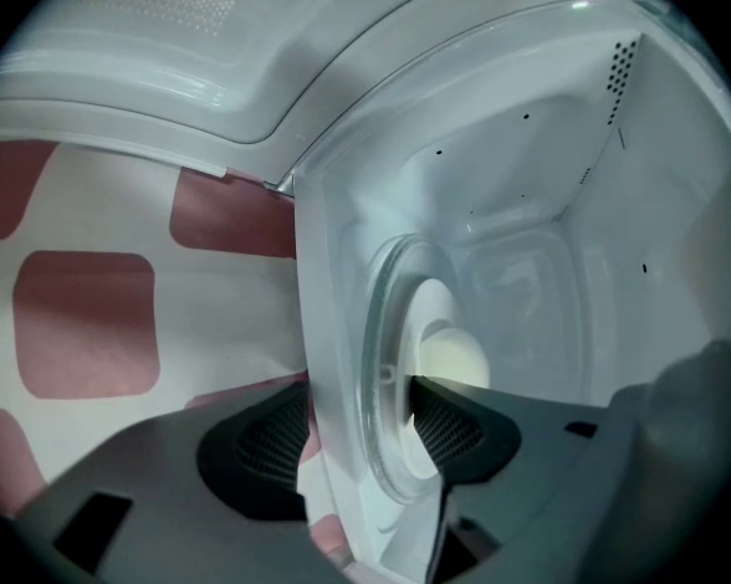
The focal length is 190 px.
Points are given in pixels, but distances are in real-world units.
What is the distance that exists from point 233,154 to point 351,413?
14.5 cm

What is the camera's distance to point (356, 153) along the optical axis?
0.080 m

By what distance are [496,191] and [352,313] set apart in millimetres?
188

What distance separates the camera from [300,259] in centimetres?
10.0

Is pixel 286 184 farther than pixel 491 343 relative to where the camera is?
No

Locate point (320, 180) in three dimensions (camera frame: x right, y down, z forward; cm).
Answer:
(-2.4, -6.0, 8.9)

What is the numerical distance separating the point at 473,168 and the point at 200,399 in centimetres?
23.6

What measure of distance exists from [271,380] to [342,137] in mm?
135

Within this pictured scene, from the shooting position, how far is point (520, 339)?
0.219 meters

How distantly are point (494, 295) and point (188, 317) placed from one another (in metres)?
0.318

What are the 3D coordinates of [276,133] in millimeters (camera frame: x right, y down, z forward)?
(-41, -75, 67)

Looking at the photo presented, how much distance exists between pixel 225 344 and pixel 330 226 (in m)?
0.083

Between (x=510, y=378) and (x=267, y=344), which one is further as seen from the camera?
(x=510, y=378)

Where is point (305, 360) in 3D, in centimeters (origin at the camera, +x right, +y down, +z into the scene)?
(-3.9, 4.5, 11.4)

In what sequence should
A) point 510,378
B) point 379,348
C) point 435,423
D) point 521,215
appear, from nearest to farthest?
1. point 435,423
2. point 379,348
3. point 521,215
4. point 510,378

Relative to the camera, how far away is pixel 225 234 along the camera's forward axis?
90 mm

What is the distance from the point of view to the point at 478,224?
212 mm

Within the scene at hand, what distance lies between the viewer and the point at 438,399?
7.0 cm

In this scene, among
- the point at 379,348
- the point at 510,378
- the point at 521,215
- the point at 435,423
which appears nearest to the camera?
the point at 435,423

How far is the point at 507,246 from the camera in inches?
8.78

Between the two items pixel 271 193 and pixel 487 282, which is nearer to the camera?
pixel 271 193

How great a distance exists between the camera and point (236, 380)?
0.083m

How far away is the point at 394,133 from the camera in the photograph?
71 millimetres
